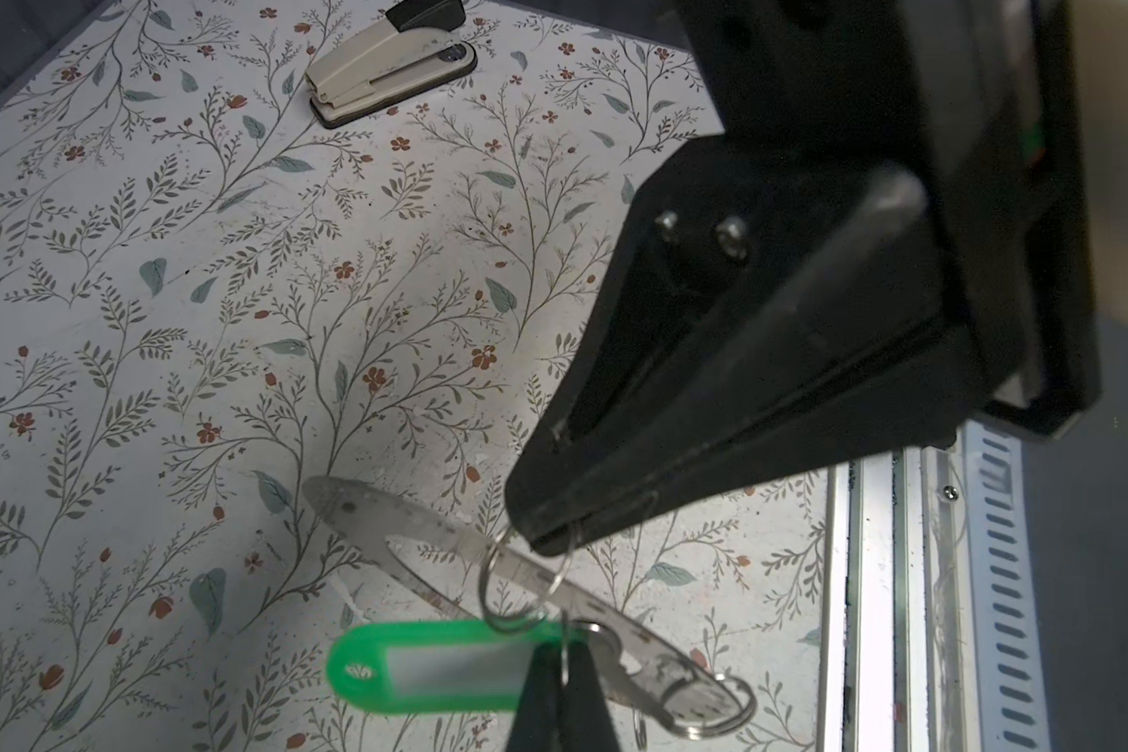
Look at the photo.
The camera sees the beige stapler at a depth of 17.2 inches.
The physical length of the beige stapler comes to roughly 5.5 inches.
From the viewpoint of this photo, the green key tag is 3.6 inches away.
